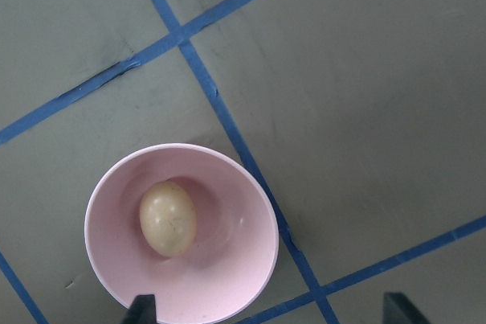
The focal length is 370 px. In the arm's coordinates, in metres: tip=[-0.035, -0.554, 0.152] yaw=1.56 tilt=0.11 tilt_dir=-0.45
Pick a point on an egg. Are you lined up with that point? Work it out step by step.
Egg: at (167, 208)
Spot straight below the gripper: (262, 221)
Offset right in the image ≈ -0.071 m
Offset up in the image ≈ 0.005 m
Image right, in the arm's axes = (cos(yaw), sin(yaw)) = (cos(1.56), sin(1.56)) = (0.011, 1.000)
Image up, in the arm's axes = (-sin(yaw), cos(yaw)) = (-1.000, 0.011)
Move = offset right × image right + offset up × image up = -0.071 × (0.011, 1.000) + 0.005 × (-1.000, 0.011) = (-0.006, -0.071) m
Target = tip + move = (-0.035, -0.554) + (-0.006, -0.071) = (-0.041, -0.625) m
Length of the move = √((-0.006)² + (-0.071)²) = 0.071 m
Lined up (within 0.02 m)? 0.071 ≥ 0.02, so no
